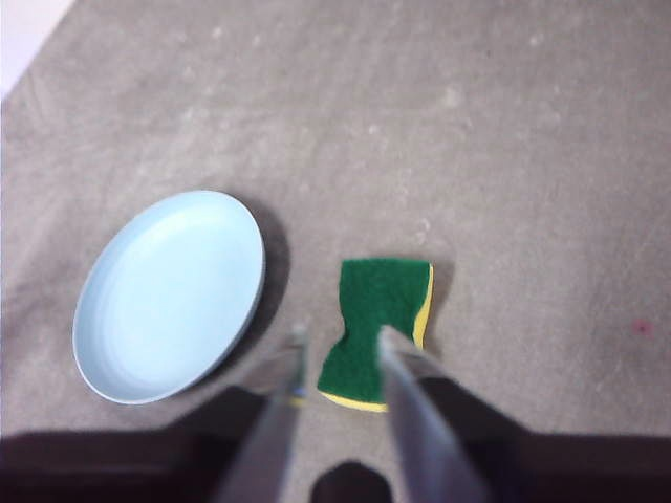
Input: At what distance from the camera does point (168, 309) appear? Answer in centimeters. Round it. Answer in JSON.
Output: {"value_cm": 44}
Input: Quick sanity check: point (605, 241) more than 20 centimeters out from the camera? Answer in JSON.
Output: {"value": true}
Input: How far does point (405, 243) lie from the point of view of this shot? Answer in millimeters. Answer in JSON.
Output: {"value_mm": 378}
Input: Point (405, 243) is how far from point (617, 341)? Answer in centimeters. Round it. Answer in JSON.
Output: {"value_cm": 16}
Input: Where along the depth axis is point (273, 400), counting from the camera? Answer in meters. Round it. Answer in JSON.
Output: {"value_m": 0.09}
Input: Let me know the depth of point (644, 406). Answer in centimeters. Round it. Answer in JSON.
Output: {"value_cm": 27}
